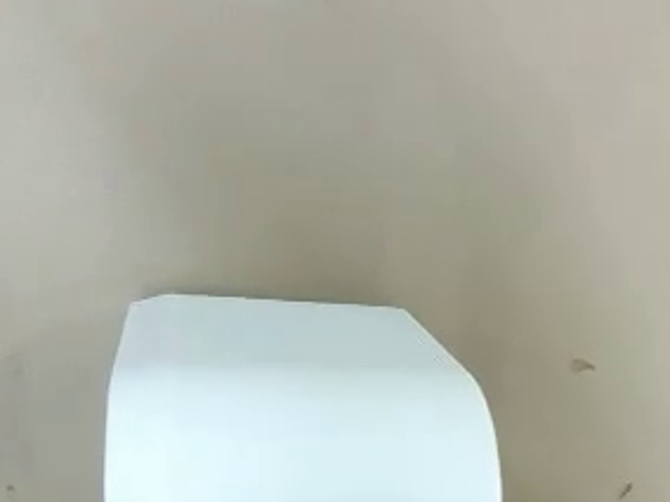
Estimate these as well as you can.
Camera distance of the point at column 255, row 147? Approximately 14.9 centimeters.
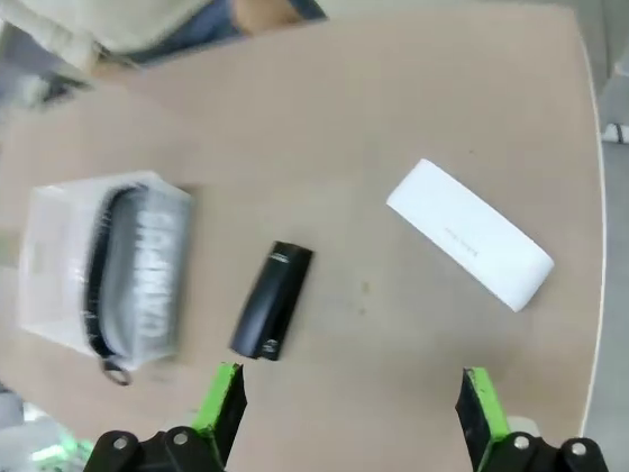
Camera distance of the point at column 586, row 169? Approximately 27.7 centimeters.
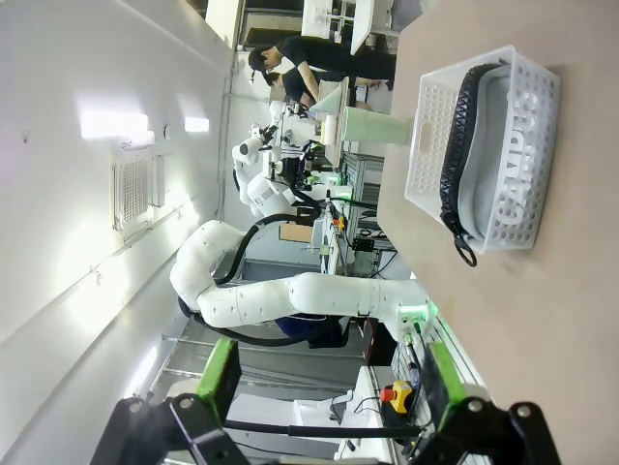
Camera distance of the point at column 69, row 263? Approximately 289.3 centimeters.
